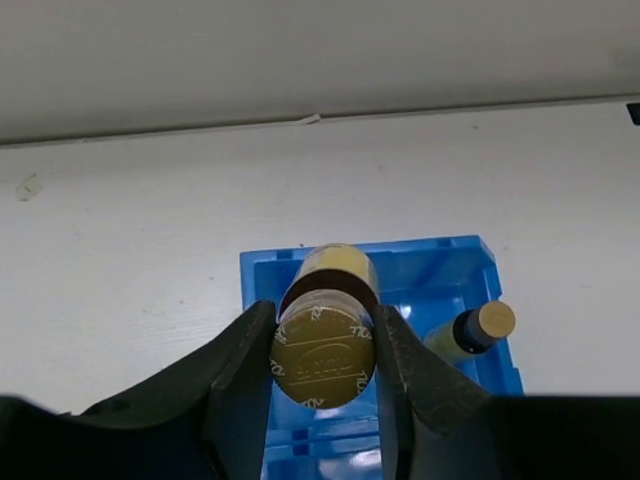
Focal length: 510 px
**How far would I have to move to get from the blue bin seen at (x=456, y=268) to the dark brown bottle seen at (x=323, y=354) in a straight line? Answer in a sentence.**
In the real scene, the blue bin seen at (x=456, y=268) and the dark brown bottle seen at (x=323, y=354) are separated by 36.9 cm, point to point.

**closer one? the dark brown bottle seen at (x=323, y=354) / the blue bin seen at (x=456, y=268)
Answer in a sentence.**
Looking at the dark brown bottle seen at (x=323, y=354) and the blue bin seen at (x=456, y=268), what sits nearer the lens is the dark brown bottle.

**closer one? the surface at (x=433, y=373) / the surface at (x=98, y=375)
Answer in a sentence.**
The nearer to the camera, of the surface at (x=433, y=373) and the surface at (x=98, y=375), is the surface at (x=433, y=373).

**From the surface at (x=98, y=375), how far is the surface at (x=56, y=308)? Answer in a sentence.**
Measured in 3D, the distance from the surface at (x=98, y=375) to the surface at (x=56, y=308) is 8.2 cm.

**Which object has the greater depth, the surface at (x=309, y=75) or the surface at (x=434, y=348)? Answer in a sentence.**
Between the surface at (x=309, y=75) and the surface at (x=434, y=348), the more distant from the lens is the surface at (x=309, y=75).

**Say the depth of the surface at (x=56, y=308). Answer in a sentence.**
From where the picture was taken, the surface at (x=56, y=308) is about 50.5 cm away.

